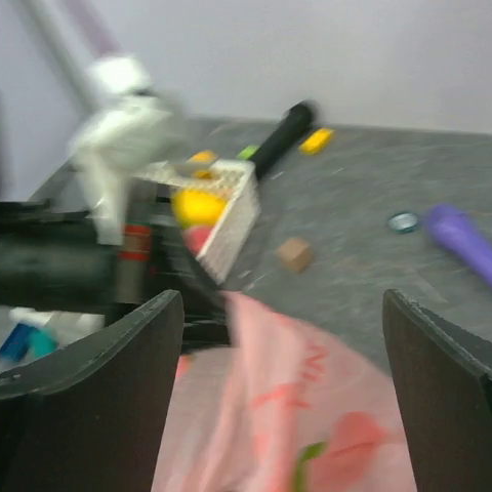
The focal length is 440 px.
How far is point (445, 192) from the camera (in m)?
0.627
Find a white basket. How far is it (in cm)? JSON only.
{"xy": [233, 183], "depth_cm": 64.5}
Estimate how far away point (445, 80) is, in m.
0.662
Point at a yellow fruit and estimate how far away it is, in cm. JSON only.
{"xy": [197, 205], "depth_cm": 63.5}
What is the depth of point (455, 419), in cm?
8.1
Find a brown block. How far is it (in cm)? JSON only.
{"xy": [296, 251], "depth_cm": 56.7}
